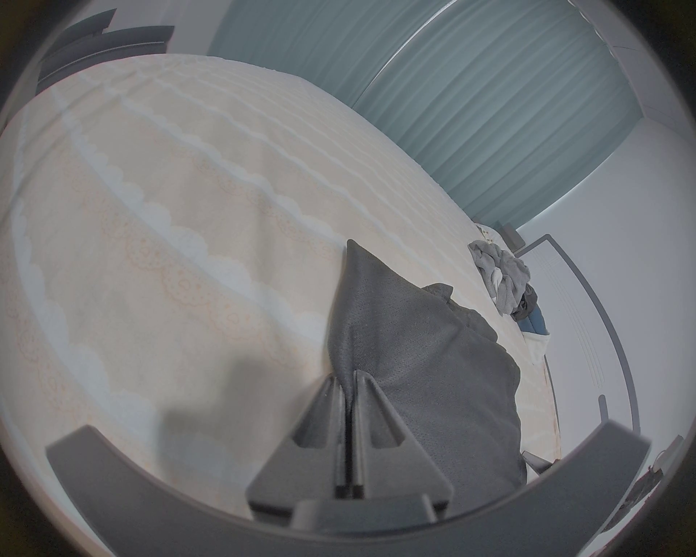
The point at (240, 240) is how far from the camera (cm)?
10.0 centimeters

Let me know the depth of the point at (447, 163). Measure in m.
1.204 meters

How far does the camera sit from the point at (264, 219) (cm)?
11.8 centimeters

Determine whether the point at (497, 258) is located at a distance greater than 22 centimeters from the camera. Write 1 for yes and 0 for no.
1

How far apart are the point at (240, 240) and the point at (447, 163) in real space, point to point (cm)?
163.2 centimeters

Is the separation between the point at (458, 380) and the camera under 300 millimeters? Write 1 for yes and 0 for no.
1

